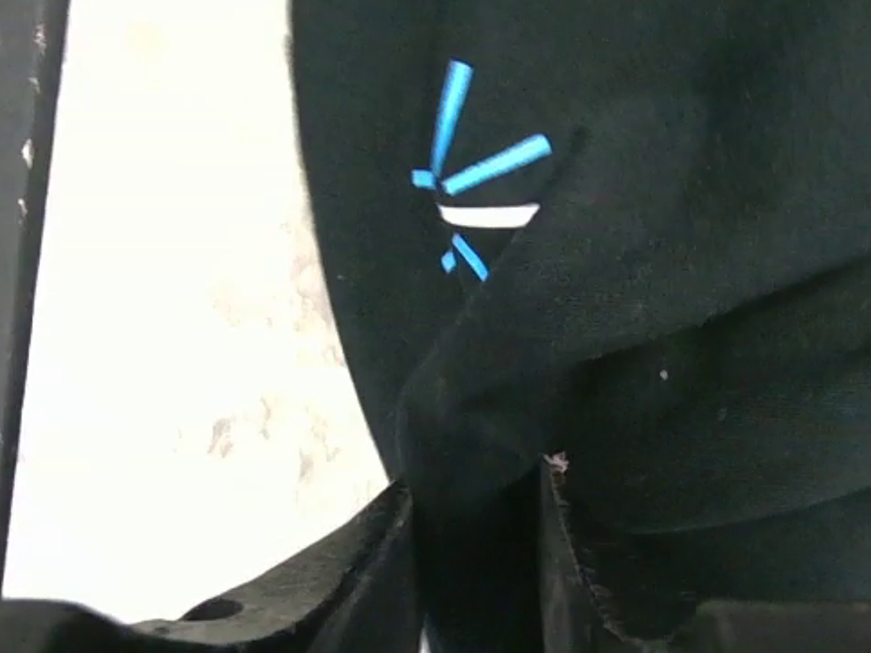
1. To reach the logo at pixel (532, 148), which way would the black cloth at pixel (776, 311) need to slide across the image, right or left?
Left
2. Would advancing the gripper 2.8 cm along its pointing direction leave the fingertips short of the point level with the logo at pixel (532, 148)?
Yes
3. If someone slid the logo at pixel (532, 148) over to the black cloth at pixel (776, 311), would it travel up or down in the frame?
Down
